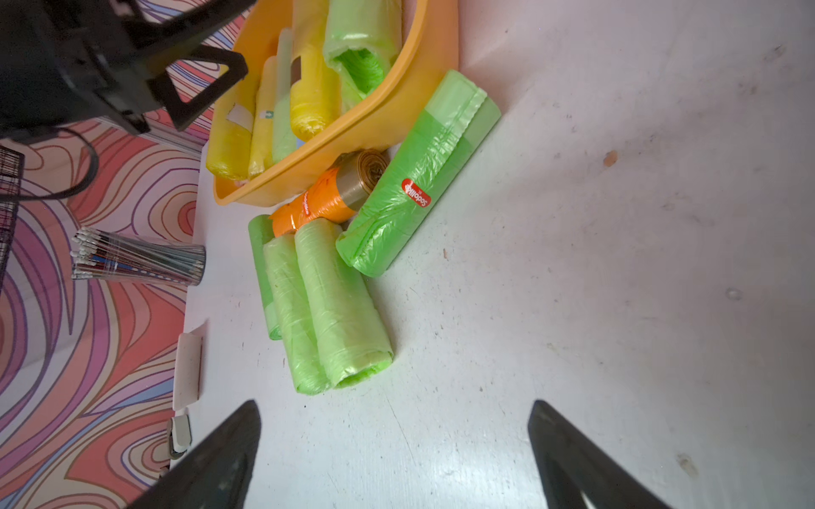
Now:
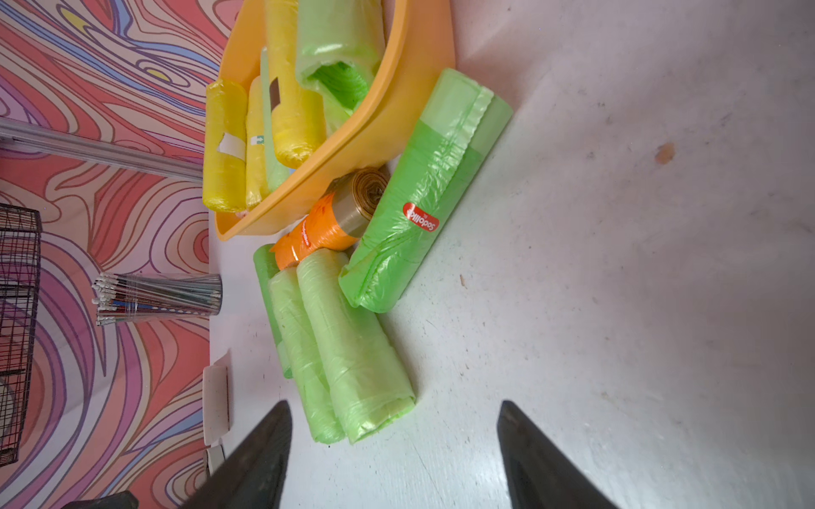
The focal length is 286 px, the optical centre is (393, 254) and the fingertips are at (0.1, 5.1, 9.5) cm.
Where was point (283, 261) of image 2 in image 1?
[280, 228]
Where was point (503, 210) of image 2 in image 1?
[485, 195]
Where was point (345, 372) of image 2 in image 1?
[334, 324]
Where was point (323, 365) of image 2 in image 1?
[312, 320]
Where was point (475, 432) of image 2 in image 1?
[443, 382]
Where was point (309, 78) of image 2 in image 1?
[334, 59]
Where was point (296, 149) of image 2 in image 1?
[311, 122]
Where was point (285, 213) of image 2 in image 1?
[285, 187]
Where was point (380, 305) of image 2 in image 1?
[371, 269]
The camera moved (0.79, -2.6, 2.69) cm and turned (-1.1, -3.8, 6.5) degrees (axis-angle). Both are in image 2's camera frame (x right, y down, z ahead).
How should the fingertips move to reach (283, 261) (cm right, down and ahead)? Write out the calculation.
Match in image 1: (280, 228)
Lens distortion: small, but non-square pixels can throw off triangulation
Estimated depth ≈ 29.9 cm
Right of the camera = (x - centre x) · depth / focal length = (283 - 393) · 29.9 / 286 = -11.5 cm
Down from the camera = (y - centre y) · depth / focal length = (261 - 254) · 29.9 / 286 = 0.7 cm
From the fingertips = (right, down, depth) - fingertips = (-11.5, 0.7, 29.9) - (0.1, 5.1, 9.5) = (-11.6, -4.4, 20.4) cm
Is that point where the fingertips would close? no
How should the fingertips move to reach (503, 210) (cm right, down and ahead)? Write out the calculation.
Match in image 1: (485, 195)
Lens distortion: small, but non-square pixels can throw off triangulation
Estimated depth ≈ 17.2 cm
Right of the camera = (x - centre x) · depth / focal length = (503 - 393) · 17.2 / 286 = 6.6 cm
Down from the camera = (y - centre y) · depth / focal length = (210 - 254) · 17.2 / 286 = -2.6 cm
From the fingertips = (right, down, depth) - fingertips = (6.6, -2.6, 17.2) - (0.1, 5.1, 9.5) = (6.5, -7.7, 7.7) cm
Is that point where the fingertips would close? no
